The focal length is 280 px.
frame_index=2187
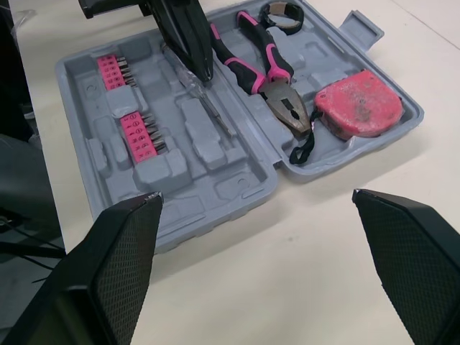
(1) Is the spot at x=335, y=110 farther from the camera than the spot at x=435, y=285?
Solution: Yes
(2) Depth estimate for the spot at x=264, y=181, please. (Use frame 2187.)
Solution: It's 18.9 cm away.
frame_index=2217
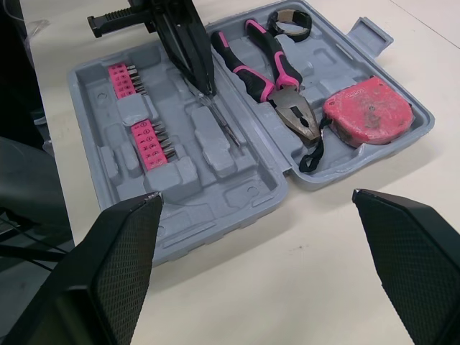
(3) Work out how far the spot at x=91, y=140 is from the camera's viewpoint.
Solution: It's 21.5 cm away.
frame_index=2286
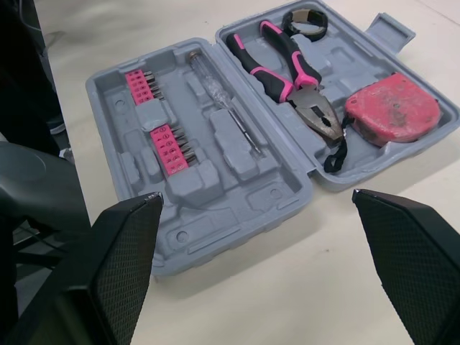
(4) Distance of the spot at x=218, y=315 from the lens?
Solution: The depth is 16.4 cm.
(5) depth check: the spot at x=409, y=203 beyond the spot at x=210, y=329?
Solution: No
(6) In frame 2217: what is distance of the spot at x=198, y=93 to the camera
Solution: Approximately 23.9 cm.
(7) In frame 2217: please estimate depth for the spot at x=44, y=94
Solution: I'd say 26.5 cm.
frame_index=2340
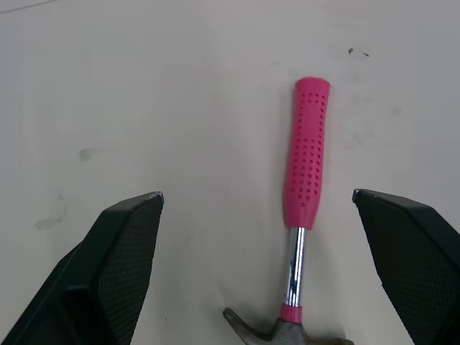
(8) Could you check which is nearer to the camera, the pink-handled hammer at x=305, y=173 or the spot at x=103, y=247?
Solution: The spot at x=103, y=247 is in front.
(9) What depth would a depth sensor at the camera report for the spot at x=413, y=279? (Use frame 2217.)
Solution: Roughly 7.0 cm.
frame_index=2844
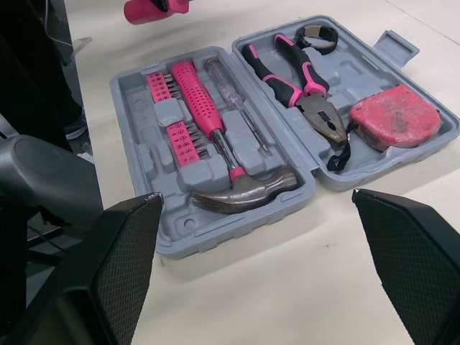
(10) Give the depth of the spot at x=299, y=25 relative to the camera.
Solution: Roughly 31.2 cm from the viewpoint.
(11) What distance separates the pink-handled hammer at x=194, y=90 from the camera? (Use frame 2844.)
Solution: Approximately 26.3 cm.
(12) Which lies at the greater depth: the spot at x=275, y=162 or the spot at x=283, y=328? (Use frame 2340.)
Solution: The spot at x=275, y=162, it's more distant.
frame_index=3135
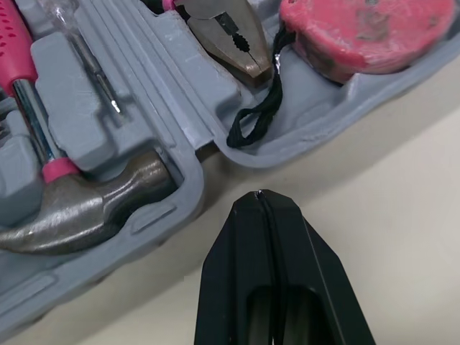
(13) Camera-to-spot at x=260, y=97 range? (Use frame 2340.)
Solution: The camera is 19.8 cm from the spot at x=260, y=97.
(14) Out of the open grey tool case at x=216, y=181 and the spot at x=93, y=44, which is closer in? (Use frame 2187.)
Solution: The open grey tool case at x=216, y=181 is nearer.
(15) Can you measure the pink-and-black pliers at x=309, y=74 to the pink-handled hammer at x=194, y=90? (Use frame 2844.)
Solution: 10.7 cm
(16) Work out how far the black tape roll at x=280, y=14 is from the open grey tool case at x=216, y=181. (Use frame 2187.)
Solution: Around 20.4 cm, point to point.
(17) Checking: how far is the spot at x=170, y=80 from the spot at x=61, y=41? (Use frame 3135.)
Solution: Close to 5.5 cm.
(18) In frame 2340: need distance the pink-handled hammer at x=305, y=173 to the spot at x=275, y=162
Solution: approx 2.5 cm
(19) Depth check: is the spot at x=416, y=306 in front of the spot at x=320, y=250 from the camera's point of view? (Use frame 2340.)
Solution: Yes
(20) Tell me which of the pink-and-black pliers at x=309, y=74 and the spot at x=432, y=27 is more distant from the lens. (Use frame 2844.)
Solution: The spot at x=432, y=27 is the farther one.
